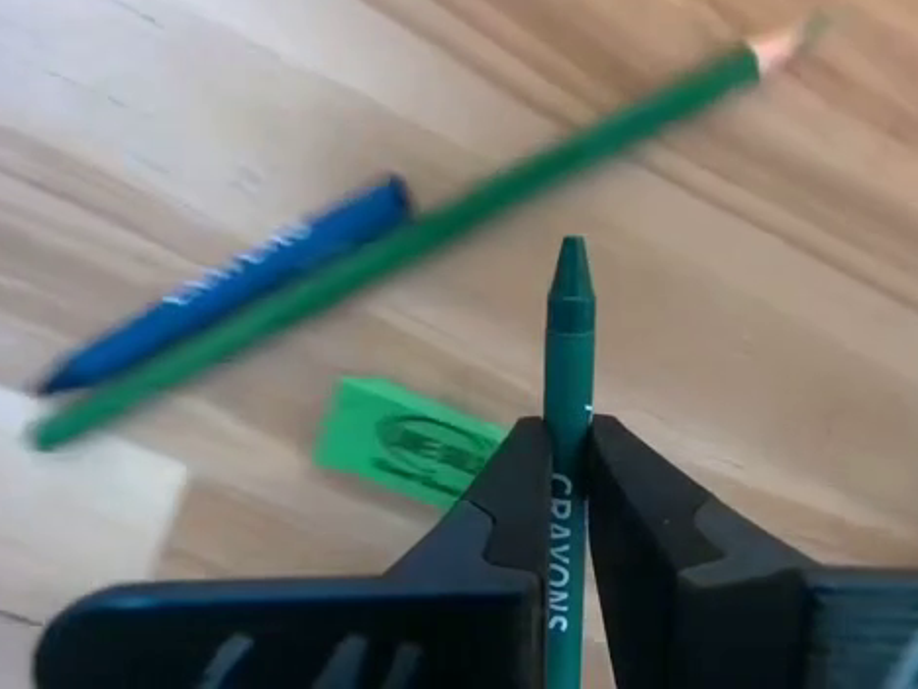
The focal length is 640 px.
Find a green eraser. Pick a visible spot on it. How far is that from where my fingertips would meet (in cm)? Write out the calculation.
Where the fingertips would meet: at (572, 446), depth ≈ 10.9 cm
Green eraser: at (397, 436), depth ≈ 13.5 cm
Forward = object depth - fingertip depth = 13.5 - 10.9 = 2.6 cm
Right of the fingertips ≈ -3.4 cm
Down from the fingertips ≈ 0.2 cm
Distance = √(forward² + right² + down²) = √(2.6² + (-3.4)² + 0.2²) = 4.3 cm
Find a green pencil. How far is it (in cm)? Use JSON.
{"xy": [746, 63], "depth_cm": 11.4}
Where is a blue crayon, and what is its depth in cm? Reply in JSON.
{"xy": [371, 211], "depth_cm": 12.1}
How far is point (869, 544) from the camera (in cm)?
14.6
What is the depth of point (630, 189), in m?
0.124
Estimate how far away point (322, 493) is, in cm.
14.2
